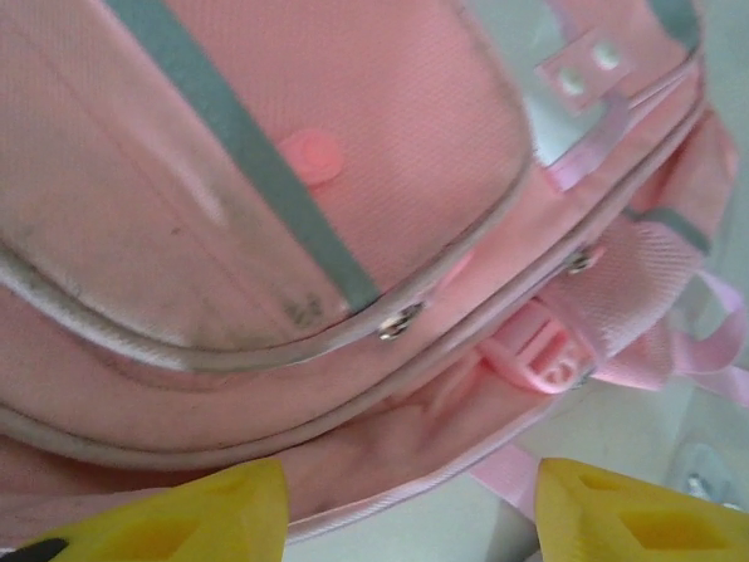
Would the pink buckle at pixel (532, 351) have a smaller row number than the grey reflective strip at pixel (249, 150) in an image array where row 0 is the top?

no

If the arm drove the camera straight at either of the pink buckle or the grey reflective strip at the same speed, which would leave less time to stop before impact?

the grey reflective strip

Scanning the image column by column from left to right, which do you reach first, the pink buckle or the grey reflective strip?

the grey reflective strip

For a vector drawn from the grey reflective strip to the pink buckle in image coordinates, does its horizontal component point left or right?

right

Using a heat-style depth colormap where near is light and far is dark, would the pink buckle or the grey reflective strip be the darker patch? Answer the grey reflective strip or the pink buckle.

the pink buckle

